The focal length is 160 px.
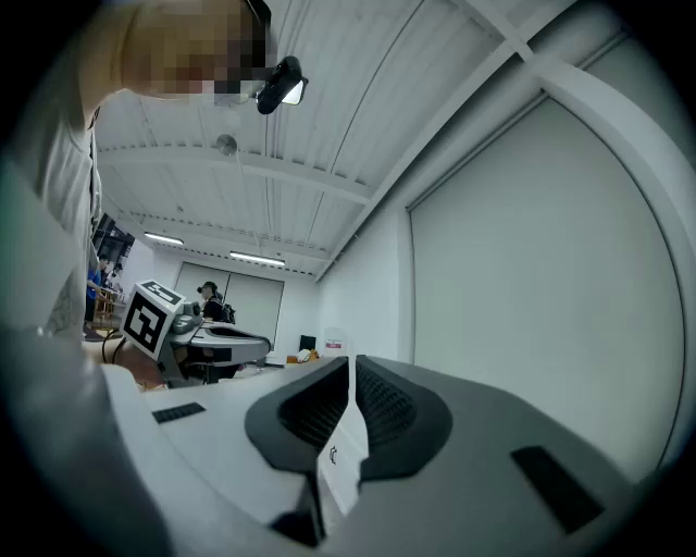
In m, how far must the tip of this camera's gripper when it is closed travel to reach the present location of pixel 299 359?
4.090

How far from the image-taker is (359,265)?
7.303 feet

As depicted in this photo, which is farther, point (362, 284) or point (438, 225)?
point (362, 284)

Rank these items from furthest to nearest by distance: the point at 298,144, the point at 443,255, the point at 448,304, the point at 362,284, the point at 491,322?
the point at 362,284
the point at 298,144
the point at 443,255
the point at 448,304
the point at 491,322

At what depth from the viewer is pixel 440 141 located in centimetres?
100.2

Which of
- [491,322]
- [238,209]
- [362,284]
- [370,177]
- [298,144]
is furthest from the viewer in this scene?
[238,209]

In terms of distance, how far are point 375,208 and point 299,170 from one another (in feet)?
3.423

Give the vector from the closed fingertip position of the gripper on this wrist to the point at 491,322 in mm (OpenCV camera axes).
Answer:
(746, 184, 594)

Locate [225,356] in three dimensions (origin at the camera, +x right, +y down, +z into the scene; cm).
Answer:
(-15.4, 9.6, 16.2)

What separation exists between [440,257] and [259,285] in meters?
4.988

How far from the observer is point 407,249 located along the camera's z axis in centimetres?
145.0

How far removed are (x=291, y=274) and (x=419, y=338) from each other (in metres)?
4.540

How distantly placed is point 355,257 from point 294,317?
316.4 centimetres

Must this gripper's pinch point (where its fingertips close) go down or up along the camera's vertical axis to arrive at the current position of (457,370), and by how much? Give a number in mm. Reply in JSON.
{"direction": "down", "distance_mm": 499}

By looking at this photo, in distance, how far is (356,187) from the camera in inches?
66.97

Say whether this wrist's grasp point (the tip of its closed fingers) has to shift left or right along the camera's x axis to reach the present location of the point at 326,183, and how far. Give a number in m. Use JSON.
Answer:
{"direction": "left", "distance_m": 0.245}

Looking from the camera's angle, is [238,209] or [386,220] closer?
[386,220]

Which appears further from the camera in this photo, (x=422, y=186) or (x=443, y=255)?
(x=422, y=186)

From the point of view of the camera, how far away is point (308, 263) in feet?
14.278

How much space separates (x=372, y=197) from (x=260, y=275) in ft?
14.172

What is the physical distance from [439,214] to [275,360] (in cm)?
505.3

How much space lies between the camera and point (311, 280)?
5.137 m

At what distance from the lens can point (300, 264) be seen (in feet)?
14.749

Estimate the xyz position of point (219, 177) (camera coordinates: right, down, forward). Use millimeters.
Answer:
(-1738, -1319, 1631)

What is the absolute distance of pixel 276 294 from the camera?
478.2 cm

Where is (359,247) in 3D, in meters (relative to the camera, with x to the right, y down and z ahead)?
(0.124, -0.440, 2.367)

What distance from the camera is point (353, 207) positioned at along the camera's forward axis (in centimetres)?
215.6
